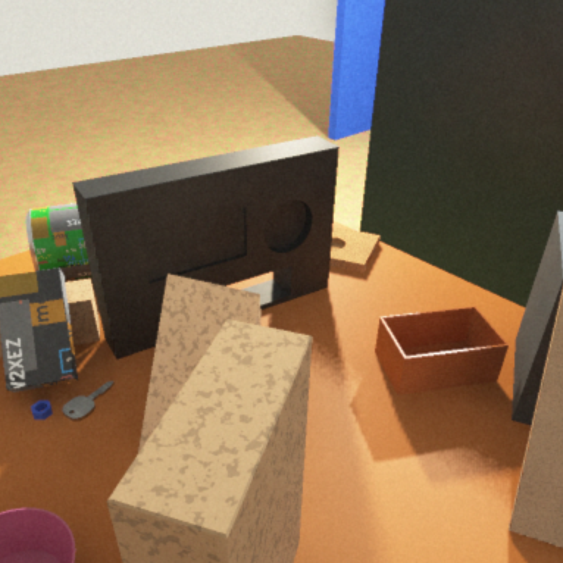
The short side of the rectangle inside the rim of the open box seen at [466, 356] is 5.0 cm.
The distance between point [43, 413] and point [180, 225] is 17.2 cm.
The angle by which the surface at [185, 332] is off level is 60°.
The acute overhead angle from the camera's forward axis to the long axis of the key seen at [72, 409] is 32°.
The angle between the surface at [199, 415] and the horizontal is 0°.
